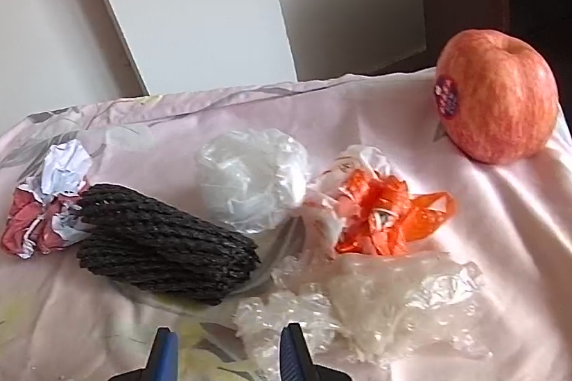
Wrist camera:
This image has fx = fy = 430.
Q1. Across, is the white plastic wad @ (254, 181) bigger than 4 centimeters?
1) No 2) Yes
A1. 2) Yes

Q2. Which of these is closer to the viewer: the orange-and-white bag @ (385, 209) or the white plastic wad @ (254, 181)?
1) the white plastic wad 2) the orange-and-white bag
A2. 2) the orange-and-white bag

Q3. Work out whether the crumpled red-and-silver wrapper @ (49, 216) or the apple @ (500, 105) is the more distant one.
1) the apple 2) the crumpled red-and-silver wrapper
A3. 2) the crumpled red-and-silver wrapper

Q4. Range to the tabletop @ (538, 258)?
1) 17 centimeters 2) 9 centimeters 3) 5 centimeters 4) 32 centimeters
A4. 1) 17 centimeters

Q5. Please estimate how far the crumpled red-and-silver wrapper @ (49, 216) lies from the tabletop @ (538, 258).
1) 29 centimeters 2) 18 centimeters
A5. 1) 29 centimeters

